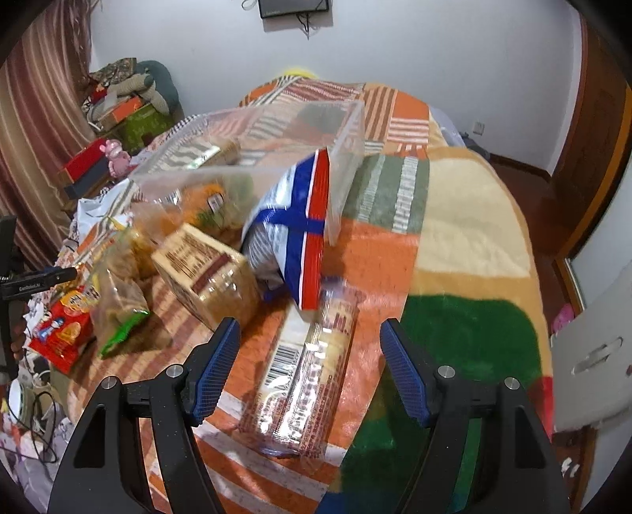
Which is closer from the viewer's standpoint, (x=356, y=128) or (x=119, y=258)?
(x=119, y=258)

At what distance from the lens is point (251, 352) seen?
0.151m

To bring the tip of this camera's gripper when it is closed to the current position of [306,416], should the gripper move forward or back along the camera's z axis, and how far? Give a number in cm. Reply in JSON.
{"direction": "back", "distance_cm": 2.5}

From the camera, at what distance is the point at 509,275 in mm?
168

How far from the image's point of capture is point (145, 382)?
0.215 feet

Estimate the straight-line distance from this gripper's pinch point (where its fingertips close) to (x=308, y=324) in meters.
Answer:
0.010

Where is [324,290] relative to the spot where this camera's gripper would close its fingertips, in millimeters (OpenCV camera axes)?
(8, -19, 27)

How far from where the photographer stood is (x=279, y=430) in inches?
3.88

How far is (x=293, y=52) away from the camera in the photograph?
107.8cm

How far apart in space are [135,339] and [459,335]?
245mm

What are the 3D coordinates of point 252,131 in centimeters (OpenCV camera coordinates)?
(-8.0, -18.6, 30.5)

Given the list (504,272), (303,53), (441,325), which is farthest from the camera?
(303,53)

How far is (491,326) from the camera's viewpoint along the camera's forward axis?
139 mm

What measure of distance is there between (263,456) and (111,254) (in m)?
0.184

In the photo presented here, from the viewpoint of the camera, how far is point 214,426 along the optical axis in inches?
4.54

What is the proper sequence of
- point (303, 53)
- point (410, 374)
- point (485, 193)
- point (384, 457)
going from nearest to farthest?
point (410, 374) < point (384, 457) < point (485, 193) < point (303, 53)

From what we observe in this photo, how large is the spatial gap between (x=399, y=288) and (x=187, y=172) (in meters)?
0.207

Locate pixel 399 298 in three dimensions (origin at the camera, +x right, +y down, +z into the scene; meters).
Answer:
(0.065, 0.026, 0.167)

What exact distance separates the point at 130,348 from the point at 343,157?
0.769ft

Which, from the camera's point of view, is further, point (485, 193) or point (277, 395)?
point (485, 193)

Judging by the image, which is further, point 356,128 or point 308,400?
point 356,128

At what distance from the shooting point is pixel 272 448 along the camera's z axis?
0.094 m

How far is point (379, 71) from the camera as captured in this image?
1114 millimetres

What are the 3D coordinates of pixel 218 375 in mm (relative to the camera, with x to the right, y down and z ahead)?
(-35, 43, 81)

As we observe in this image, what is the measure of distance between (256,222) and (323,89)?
2.276ft

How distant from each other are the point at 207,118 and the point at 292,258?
310mm

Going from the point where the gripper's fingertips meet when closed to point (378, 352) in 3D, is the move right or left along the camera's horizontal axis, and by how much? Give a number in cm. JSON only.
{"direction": "right", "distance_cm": 4.2}
